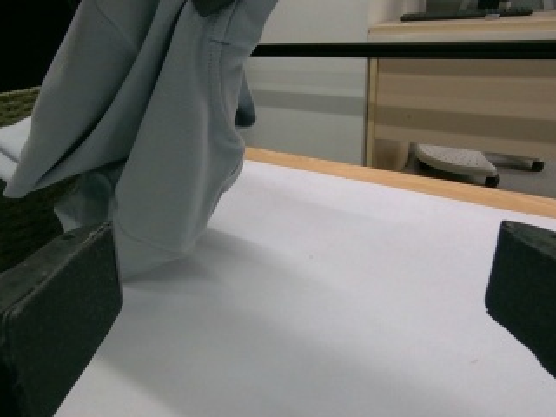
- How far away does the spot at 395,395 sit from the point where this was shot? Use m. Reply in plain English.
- About 0.215 m from the camera.
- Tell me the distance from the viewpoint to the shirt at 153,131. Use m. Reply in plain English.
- Estimated at 0.230 m.
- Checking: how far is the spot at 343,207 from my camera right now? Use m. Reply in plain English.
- Roughly 0.419 m.
